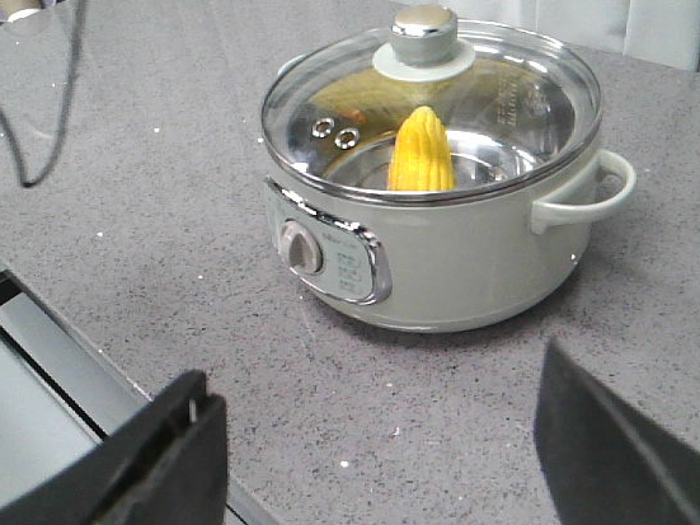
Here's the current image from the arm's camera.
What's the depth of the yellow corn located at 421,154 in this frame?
18.3 inches.

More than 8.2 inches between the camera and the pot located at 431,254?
Yes.

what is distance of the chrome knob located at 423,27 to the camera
15.6 inches.

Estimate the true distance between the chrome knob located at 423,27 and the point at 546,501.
11.7 inches.

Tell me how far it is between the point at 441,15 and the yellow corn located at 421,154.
4.0 inches.

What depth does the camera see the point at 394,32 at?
16.0 inches.

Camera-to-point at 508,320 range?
18.2 inches.

